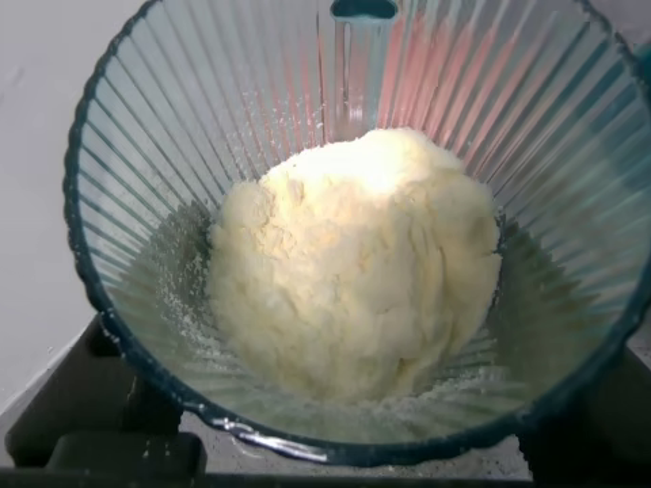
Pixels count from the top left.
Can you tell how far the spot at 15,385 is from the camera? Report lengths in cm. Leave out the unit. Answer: 58.0
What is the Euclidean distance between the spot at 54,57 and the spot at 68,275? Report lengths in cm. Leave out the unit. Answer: 25.3
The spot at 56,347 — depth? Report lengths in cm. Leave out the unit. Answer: 55.9
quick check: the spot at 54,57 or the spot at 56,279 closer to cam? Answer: spot at 54,57
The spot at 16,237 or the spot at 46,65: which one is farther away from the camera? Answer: spot at 16,237
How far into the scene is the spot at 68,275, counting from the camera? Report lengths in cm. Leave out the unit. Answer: 48.6
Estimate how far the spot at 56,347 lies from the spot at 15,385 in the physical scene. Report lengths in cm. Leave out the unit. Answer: 9.6
